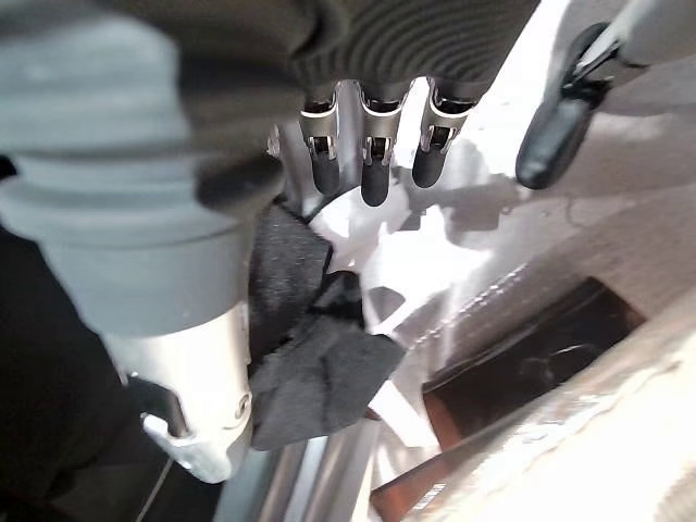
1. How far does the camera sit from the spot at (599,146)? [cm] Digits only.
51.5
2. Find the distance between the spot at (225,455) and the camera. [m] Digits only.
0.113
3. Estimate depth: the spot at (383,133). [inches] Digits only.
6.0
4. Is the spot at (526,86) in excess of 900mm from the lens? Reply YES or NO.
NO
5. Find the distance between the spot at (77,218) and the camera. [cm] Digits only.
5.7
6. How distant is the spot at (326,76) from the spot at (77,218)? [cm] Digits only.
5.2
